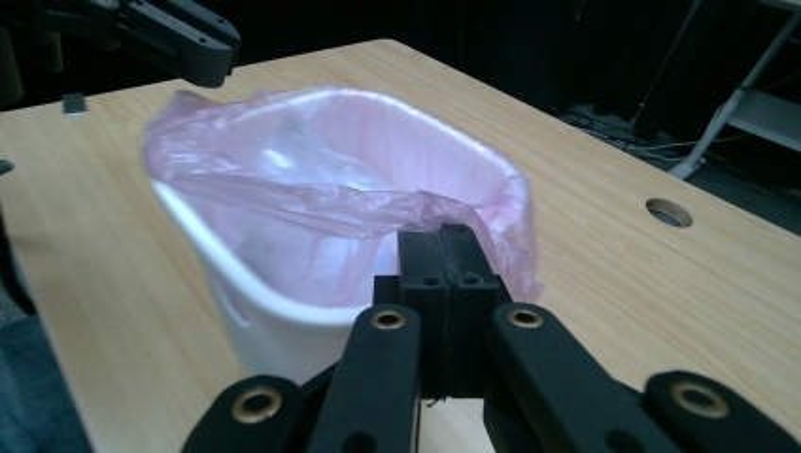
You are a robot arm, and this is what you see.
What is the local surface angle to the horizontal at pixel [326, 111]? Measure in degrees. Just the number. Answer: 59
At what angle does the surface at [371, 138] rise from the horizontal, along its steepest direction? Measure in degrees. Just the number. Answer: 60
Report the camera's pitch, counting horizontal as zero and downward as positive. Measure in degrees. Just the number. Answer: 42
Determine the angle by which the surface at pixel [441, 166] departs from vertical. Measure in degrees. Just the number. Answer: 20
